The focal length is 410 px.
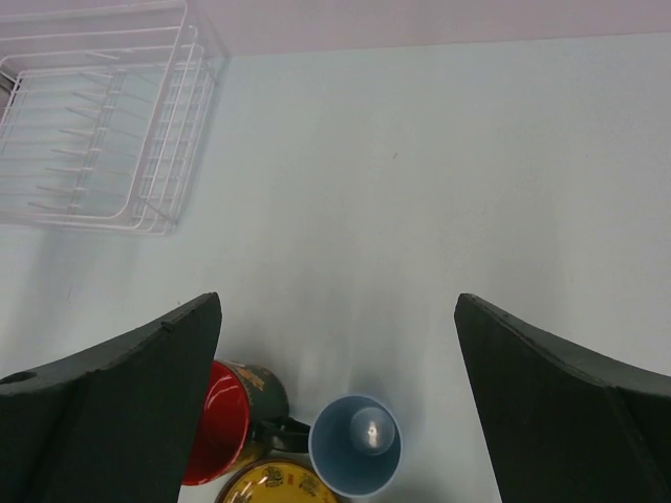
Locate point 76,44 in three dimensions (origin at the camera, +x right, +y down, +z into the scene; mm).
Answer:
(-428, -317, 631)

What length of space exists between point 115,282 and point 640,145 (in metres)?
0.666

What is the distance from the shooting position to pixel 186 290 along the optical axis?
0.521 m

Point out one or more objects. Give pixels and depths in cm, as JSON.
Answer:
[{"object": "light-blue cup", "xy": [356, 445], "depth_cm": 41.5}, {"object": "yellow saucer", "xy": [278, 485], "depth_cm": 42.3}, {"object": "red mug", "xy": [225, 424], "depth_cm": 41.9}]

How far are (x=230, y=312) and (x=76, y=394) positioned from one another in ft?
1.454

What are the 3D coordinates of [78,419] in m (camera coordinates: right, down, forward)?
(-0.047, 0.029, 0.069)

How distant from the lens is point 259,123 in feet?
1.906

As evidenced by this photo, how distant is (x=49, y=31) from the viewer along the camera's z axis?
611mm

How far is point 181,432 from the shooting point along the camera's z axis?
0.115 meters

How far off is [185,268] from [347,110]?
0.301 metres

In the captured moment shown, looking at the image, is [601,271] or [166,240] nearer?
[601,271]

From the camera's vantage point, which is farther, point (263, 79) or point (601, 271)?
point (263, 79)

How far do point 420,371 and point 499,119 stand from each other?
1.032 ft

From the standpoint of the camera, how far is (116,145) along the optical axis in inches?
24.71

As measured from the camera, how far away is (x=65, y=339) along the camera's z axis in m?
0.535

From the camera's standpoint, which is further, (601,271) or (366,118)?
(366,118)

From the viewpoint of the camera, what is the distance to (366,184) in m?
0.513

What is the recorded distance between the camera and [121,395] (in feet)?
0.272
